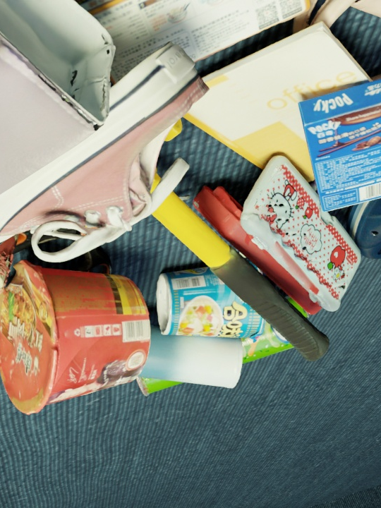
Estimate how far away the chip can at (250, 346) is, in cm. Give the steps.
Edges: (143, 394), (303, 309)
True span parallel to the image plane ~ 23.8 cm
Apparent span = sqrt((303 - 143)**2 + (394 - 309)**2) = 181 px
Focal length ~ 650 px
Distance = focal length * true span / apparent span = 650 * 23.8 / 181 = 85.5 cm
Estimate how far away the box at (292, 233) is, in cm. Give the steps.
Edges: (255, 182), (349, 285)
True span parallel to the image plane ~ 14.3 cm
Apparent span = sqrt((349 - 255)**2 + (285 - 182)**2) = 139 px
Distance = focal length * true span / apparent span = 650 * 14.3 / 139 = 66.9 cm
